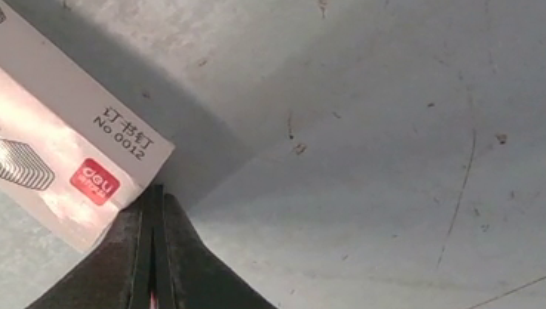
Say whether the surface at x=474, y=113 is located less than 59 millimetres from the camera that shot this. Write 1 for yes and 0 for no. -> 0
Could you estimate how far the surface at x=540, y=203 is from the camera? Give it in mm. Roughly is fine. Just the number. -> 134
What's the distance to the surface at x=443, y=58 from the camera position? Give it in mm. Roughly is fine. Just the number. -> 120
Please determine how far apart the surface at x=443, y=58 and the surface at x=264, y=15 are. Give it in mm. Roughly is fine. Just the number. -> 33
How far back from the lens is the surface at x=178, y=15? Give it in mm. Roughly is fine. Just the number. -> 122
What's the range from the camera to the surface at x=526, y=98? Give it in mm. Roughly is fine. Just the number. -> 122
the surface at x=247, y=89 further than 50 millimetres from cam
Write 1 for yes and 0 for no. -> 1
